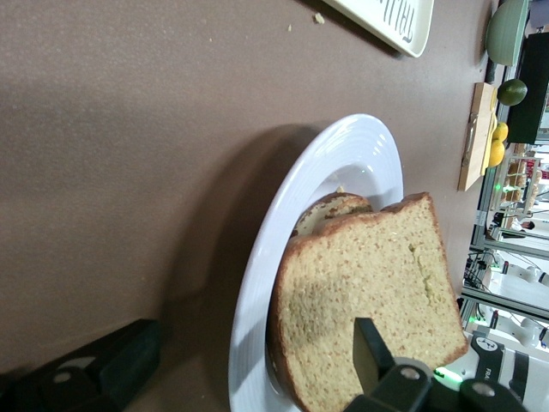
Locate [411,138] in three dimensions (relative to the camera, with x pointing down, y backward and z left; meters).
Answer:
(-0.085, -0.397, -0.161)

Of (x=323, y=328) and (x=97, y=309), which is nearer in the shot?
(x=97, y=309)

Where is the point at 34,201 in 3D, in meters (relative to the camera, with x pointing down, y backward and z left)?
(-0.003, -0.100, 0.074)

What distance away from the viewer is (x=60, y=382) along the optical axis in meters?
0.100

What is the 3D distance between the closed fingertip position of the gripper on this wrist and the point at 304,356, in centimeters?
2.9

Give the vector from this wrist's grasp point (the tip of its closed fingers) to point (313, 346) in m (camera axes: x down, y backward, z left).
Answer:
(0.010, -0.010, -0.029)

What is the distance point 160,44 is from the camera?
0.404ft

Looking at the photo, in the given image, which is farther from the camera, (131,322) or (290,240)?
(290,240)

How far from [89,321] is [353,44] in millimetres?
239

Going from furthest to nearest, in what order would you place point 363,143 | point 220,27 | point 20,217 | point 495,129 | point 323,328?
point 495,129 > point 363,143 > point 323,328 > point 220,27 > point 20,217

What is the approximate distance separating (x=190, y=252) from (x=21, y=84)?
88 mm

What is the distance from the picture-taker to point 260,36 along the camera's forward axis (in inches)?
6.46

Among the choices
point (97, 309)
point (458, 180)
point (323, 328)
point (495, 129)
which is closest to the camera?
point (97, 309)

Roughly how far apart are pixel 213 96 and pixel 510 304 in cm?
136.0

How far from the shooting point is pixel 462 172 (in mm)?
737

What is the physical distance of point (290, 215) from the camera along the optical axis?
154 millimetres

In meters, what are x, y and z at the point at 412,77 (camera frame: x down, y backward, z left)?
(-0.145, -0.363, -0.148)

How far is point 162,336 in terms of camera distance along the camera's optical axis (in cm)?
14.9

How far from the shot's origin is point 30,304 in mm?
104

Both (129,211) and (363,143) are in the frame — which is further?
(363,143)

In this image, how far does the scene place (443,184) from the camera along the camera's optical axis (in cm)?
61.9

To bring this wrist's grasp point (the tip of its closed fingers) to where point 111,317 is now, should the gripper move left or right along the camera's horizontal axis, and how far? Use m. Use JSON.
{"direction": "left", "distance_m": 0.053}

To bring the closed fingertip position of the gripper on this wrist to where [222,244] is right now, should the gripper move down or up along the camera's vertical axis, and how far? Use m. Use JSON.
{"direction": "up", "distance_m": 0.045}

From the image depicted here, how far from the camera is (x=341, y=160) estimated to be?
19.1 centimetres

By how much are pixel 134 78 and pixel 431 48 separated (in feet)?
1.301

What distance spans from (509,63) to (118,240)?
0.874 meters

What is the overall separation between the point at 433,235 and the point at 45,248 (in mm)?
221
